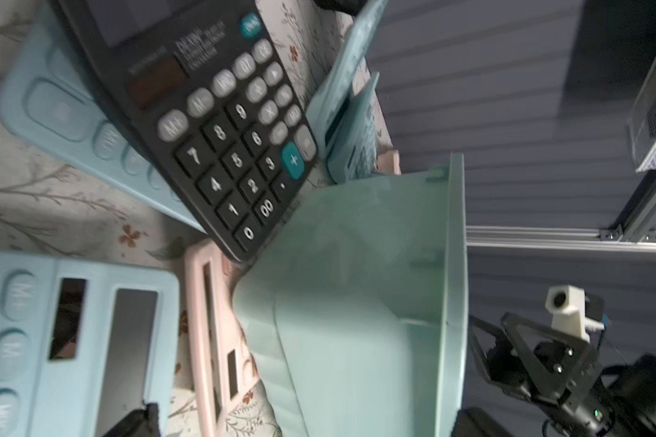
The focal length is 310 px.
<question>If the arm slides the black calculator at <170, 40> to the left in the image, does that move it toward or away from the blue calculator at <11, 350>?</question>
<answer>toward</answer>
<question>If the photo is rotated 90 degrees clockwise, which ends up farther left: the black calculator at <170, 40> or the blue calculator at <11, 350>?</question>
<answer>the blue calculator</answer>
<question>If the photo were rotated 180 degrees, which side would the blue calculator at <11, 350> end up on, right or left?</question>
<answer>right</answer>
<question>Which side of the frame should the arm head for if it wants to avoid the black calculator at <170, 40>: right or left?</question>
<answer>right</answer>
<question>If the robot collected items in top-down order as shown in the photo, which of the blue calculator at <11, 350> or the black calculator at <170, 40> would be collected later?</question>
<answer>the blue calculator</answer>
